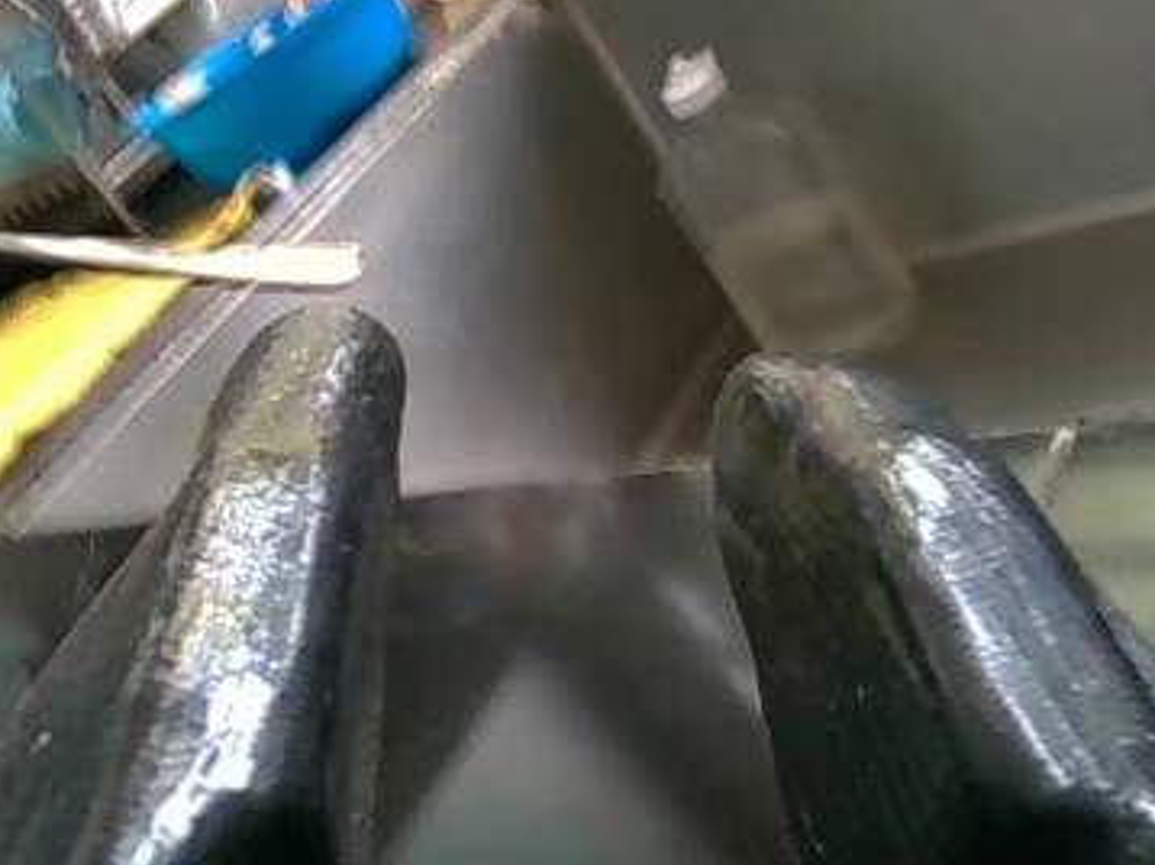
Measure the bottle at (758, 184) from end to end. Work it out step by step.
Real size: about 16.2 cm
Opposite edges: (677, 55), (860, 348)
Size in the image = sqrt((860 - 677)^2 + (348 - 55)^2) = 345 px
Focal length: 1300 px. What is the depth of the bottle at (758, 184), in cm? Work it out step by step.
Distance from the camera = focal length * real size / size in the image = 1300 * 16.2 / 345 = 61.0 cm
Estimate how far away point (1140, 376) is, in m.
0.49
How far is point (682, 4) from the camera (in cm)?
62.5
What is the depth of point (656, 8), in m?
0.63
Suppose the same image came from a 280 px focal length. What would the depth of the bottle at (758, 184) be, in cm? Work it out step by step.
Distance from the camera = focal length * real size / size in the image = 280 * 16.2 / 345 = 13.1 cm
